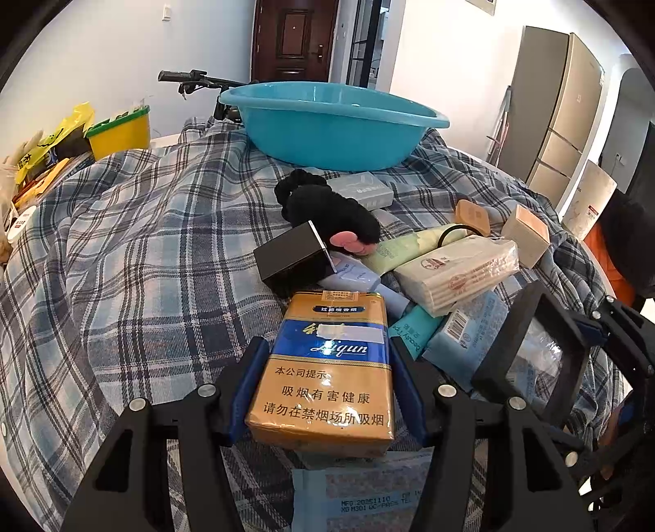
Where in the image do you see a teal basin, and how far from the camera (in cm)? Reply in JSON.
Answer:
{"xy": [336, 127], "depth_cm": 23.1}

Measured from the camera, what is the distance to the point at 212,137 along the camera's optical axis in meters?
0.297

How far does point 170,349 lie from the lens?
11.4 centimetres

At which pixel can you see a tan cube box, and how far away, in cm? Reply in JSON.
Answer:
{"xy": [528, 237], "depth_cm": 20.2}

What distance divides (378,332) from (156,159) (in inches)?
16.89

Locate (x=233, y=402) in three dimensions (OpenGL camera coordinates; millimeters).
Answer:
(-31, -42, -73)

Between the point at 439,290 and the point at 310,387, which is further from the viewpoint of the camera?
the point at 439,290

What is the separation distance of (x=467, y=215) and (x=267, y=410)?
264mm

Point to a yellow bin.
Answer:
(119, 131)

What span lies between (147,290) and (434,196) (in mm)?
302

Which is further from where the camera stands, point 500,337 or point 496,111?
point 496,111

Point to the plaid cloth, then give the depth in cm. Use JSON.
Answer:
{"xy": [143, 254], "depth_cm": 14.0}

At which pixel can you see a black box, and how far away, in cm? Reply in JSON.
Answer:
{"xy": [293, 258], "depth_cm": 14.1}

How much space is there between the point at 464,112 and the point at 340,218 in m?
1.853

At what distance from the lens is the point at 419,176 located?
1.075ft

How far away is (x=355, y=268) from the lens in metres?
0.169

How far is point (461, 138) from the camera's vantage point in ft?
4.777

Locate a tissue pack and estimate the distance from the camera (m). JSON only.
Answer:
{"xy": [459, 274], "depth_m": 0.131}

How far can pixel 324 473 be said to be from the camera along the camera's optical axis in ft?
0.254

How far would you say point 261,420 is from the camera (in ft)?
0.249

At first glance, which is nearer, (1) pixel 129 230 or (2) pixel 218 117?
(1) pixel 129 230

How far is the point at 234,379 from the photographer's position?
8.3 cm

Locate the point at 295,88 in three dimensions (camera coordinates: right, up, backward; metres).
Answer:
(-0.064, 0.376, -0.399)
